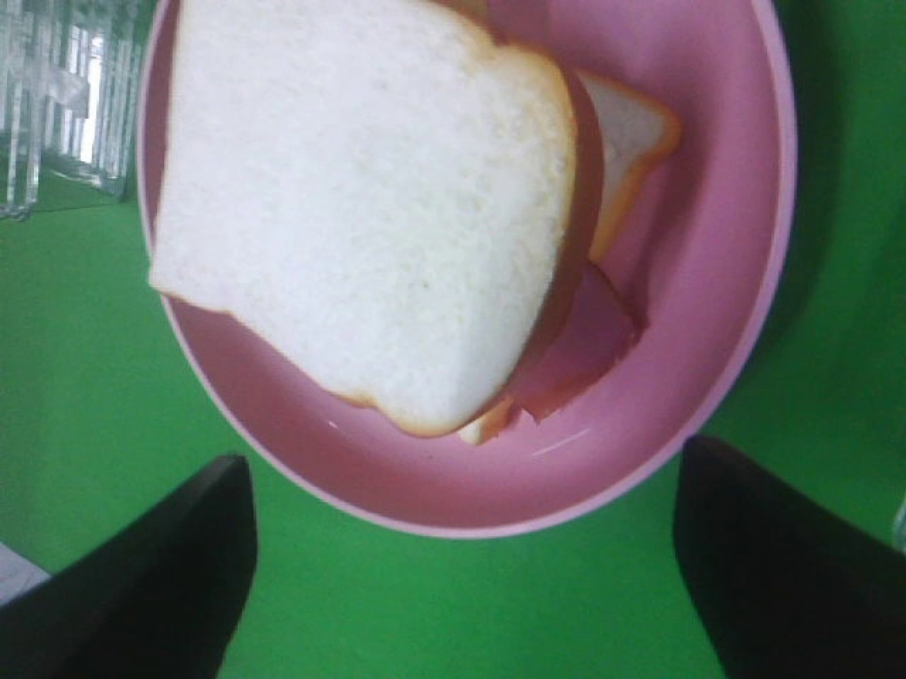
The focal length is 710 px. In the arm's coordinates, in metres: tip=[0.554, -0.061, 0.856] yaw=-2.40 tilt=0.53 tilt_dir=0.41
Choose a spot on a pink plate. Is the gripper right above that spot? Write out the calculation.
Pink plate: pixel (697, 260)
Spot straight below the gripper: (615, 363)
Offset right in the picture ≈ 0.021 m
Offset up in the picture ≈ 0.032 m
Picture right, in the arm's axes = (cos(yaw), sin(yaw)) = (cos(-2.40), sin(-2.40)) = (-0.737, -0.675)
Picture up, in the arm's axes = (-sin(yaw), cos(yaw)) = (0.675, -0.737)
Move = offset right × picture right + offset up × picture up = 0.021 × (-0.737, -0.675) + 0.032 × (0.675, -0.737) = (0.006, -0.038) m
Target = tip + move = (0.554, -0.061) + (0.006, -0.038) = (0.560, -0.099) m
Distance to move = √(0.006² + (-0.038)²) = 0.038 m
Lined up (within 0.02 m)? 0.038 ≥ 0.02, so no
